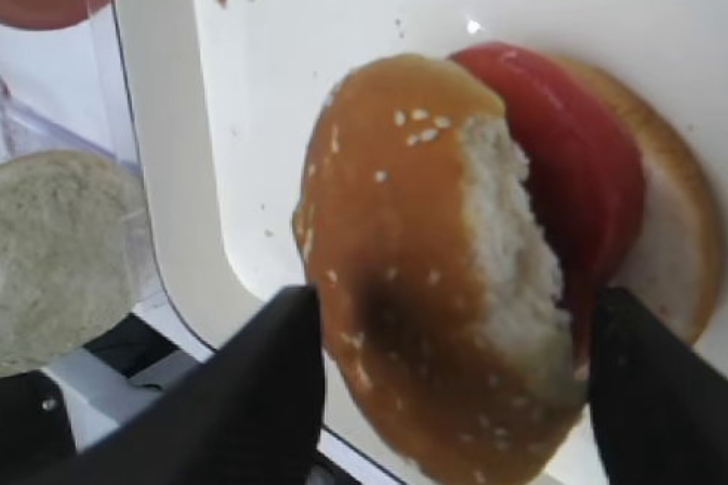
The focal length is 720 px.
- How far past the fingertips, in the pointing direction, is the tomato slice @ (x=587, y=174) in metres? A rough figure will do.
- 0.03 meters
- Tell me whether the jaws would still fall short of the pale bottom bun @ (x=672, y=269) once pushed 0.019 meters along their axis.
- yes
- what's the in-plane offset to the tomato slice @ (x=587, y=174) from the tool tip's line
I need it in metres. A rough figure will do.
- 0.03 meters right, 0.02 meters up
